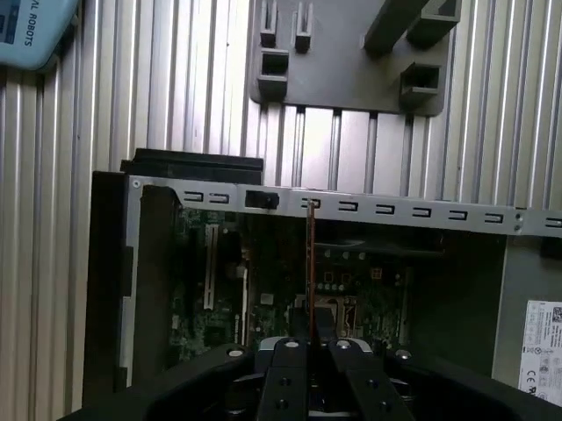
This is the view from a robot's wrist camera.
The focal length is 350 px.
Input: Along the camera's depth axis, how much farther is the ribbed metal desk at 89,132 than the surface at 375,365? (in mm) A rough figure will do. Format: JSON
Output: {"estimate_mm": 262}
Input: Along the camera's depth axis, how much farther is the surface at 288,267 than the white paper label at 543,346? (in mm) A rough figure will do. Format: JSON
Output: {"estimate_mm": 139}
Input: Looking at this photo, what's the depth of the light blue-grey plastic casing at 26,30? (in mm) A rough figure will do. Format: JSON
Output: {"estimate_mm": 330}
